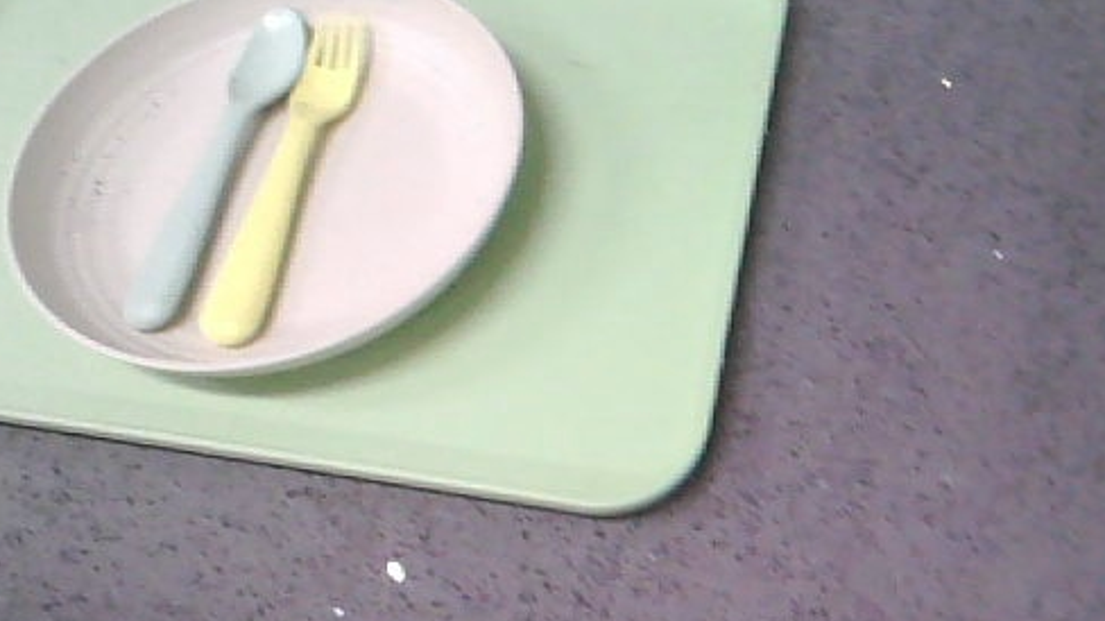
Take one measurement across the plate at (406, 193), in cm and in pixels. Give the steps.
Actual size ≈ 19.7 cm
Opposite edges: (12, 247), (520, 102)
Size in pixels = sqrt((520 - 12)^2 + (247 - 102)^2) = 528 px
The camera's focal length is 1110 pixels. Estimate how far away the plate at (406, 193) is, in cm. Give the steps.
Distance = focal length * actual size / size in pixels = 1110 * 19.7 / 528 = 41.4 cm
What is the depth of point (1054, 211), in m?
0.404
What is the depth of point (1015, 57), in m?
0.445
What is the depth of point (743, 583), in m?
0.343
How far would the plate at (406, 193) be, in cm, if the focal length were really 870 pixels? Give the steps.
Distance = focal length * actual size / size in pixels = 870 * 19.7 / 528 = 32.5 cm
